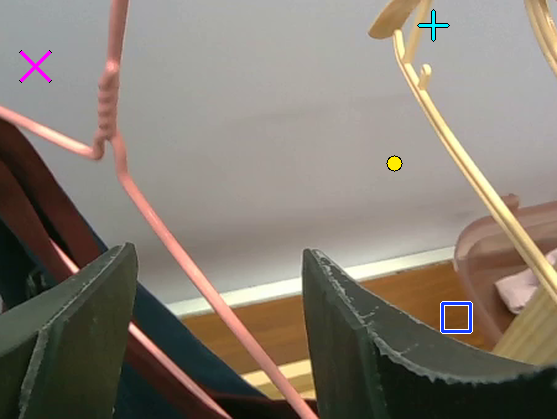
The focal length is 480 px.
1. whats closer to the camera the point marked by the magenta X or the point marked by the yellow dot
The nearer one is the point marked by the magenta X.
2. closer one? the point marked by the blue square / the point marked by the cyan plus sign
Pretty sure it's the point marked by the cyan plus sign.
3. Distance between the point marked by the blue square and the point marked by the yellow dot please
Roughly 23.0 centimetres in a straight line.
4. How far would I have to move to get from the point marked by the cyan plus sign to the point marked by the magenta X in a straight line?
Approximately 37.4 centimetres.
